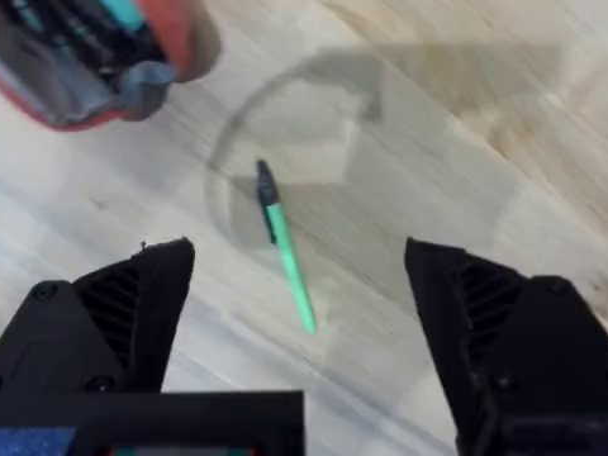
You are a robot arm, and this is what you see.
Looking at the green pen at [285, 251] and the bag at [76, 57], the camera sits closer to the bag.
Out of point [328, 428] and point [504, 172], closest to the camera is point [504, 172].
The z-distance from the camera to point [488, 136] is 327mm.
Point [264, 293] sits 372mm from the camera.
The camera is separated from point [332, 175] by 339mm.
